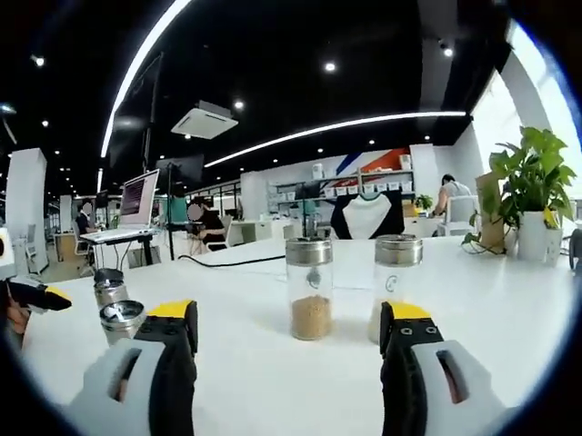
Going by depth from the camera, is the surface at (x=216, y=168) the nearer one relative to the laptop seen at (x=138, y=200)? no
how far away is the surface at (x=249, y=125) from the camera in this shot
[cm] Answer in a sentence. The camera is separated from the surface at (x=249, y=125) by 378.1 centimetres.
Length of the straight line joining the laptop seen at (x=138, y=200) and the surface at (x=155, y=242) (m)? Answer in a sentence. Taking depth into account, the laptop seen at (x=138, y=200) and the surface at (x=155, y=242) are 1.378 metres apart.
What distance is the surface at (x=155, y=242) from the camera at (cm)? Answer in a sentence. In camera coordinates, the surface at (x=155, y=242) has a depth of 168.5 centimetres.
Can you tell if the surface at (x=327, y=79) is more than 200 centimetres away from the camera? yes
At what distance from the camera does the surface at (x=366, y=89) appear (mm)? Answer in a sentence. The camera sees the surface at (x=366, y=89) at a depth of 2543 millimetres.
